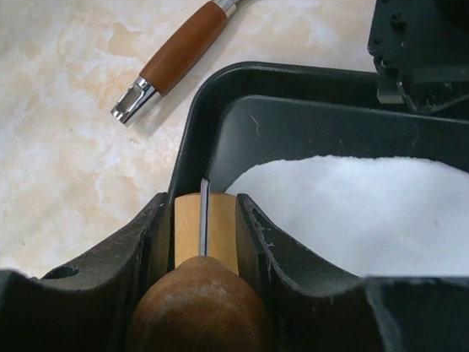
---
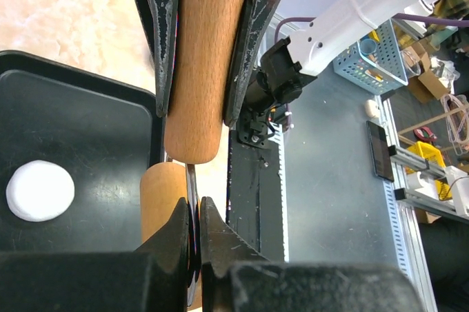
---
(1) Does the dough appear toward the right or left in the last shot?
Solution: left
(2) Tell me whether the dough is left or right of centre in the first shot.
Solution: right
